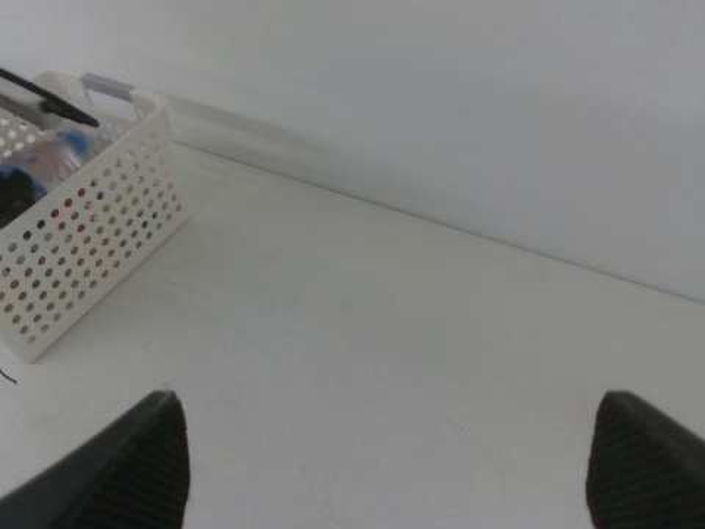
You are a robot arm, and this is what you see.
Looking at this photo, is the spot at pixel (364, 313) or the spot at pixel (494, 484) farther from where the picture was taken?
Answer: The spot at pixel (364, 313).
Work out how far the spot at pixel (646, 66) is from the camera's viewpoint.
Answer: 49.0 cm.
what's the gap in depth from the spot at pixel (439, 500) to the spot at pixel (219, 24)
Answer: 18.5 cm.
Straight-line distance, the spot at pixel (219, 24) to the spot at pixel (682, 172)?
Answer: 46.8 cm.
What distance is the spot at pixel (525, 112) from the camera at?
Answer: 57.6 cm.
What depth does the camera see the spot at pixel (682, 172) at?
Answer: 53.6 cm.
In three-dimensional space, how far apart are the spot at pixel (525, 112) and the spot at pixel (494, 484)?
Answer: 31.0 cm.
